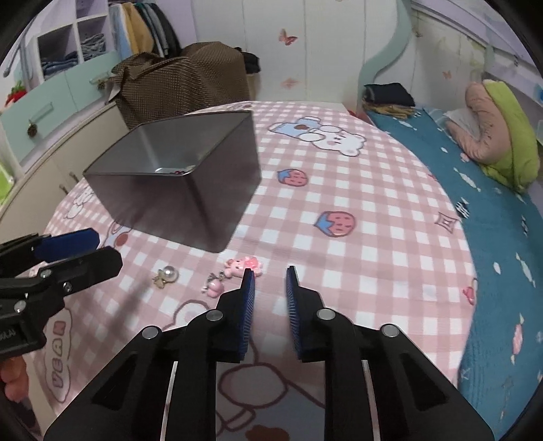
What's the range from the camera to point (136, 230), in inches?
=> It's roughly 6.8 in from the lens.
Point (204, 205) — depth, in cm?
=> Roughly 11.4 cm from the viewpoint.
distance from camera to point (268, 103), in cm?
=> I'd say 36.3 cm.
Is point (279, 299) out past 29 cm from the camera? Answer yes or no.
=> No.
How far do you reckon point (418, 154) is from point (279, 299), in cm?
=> About 97.3 cm apart.
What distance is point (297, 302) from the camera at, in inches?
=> About 3.5 in.
